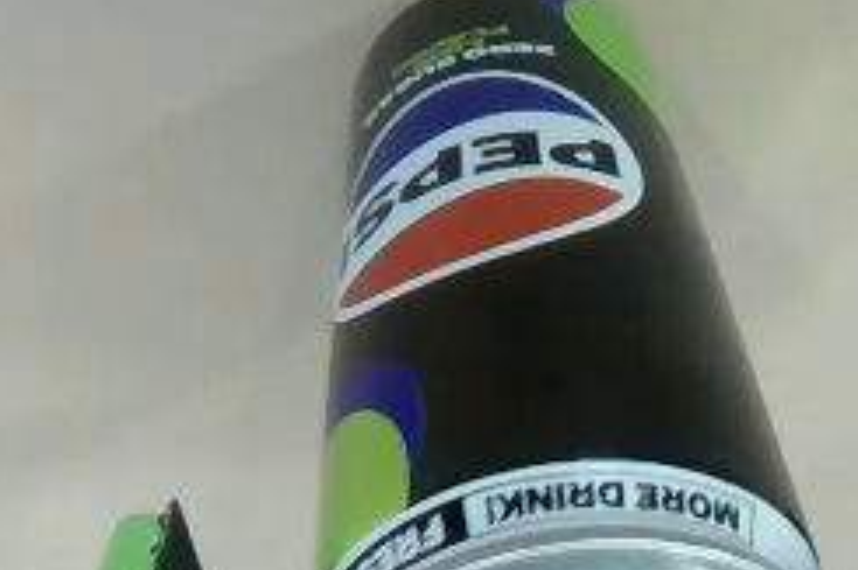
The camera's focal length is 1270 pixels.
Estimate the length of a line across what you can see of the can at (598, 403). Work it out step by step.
Real size ≈ 4.5 cm
Endpoints: (330, 403), (761, 403)
Apparent size = 761 − 330 = 431 px
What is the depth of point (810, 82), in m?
0.242
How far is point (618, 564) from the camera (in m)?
0.104
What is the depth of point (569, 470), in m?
0.110
